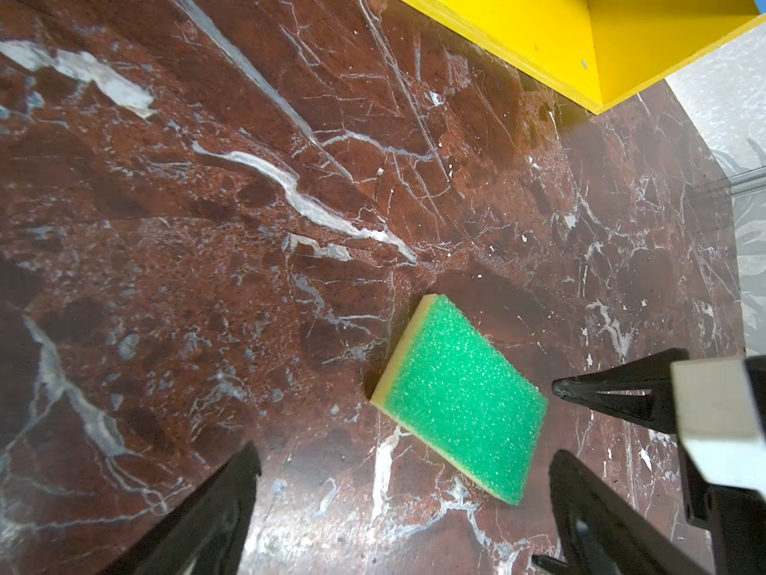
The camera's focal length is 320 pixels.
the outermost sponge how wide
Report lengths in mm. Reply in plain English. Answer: I'd say 69 millimeters.
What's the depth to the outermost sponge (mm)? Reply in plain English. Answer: About 181 millimeters from the camera.
